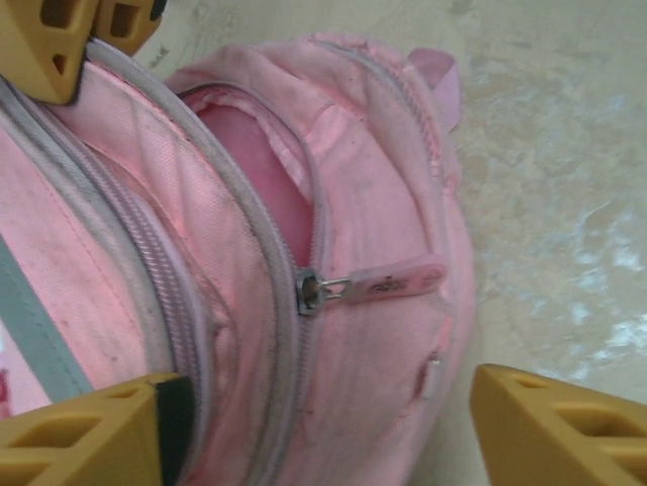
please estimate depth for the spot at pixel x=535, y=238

about 20.3 centimeters

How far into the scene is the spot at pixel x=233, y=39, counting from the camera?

about 37.8 centimeters

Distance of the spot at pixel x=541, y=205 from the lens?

about 20.8 centimeters

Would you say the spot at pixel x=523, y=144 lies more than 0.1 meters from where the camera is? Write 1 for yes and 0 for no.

1

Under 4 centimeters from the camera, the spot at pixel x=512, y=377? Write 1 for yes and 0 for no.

0

